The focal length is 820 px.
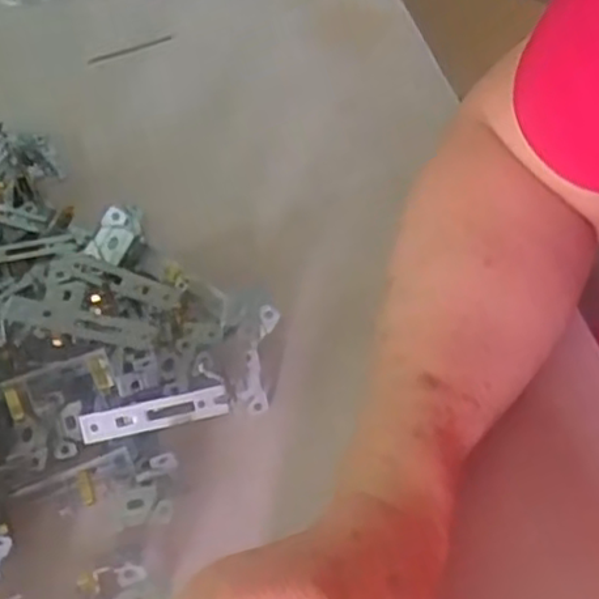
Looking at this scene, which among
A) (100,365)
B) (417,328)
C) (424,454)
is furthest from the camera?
(100,365)

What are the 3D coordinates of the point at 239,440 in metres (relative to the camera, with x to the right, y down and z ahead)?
(-0.029, 0.069, 0.402)

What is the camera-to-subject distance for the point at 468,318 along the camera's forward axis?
35.6cm

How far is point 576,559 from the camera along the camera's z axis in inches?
13.81

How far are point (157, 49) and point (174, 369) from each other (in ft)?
0.963

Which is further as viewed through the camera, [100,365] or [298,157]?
[298,157]

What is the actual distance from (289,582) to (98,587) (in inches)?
4.35

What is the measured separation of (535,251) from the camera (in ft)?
1.255

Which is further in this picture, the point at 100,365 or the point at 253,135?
the point at 253,135

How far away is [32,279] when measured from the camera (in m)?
0.445

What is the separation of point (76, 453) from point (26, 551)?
2.07 inches

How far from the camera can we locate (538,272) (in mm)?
383

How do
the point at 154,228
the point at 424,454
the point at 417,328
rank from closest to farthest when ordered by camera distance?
the point at 424,454 → the point at 417,328 → the point at 154,228

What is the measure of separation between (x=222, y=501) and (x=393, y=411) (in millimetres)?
104

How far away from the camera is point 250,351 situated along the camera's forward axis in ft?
1.318

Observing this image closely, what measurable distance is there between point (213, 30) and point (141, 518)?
0.398 m

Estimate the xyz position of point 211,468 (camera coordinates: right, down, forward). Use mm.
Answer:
(-43, 82, 395)

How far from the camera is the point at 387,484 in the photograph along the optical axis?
0.312 m

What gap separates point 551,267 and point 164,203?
0.237 metres

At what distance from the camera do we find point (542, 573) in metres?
0.349

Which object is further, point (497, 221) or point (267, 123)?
point (267, 123)

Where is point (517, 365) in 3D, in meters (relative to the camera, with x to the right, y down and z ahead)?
(0.099, 0.030, 0.372)

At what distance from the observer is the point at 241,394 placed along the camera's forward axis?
407 millimetres
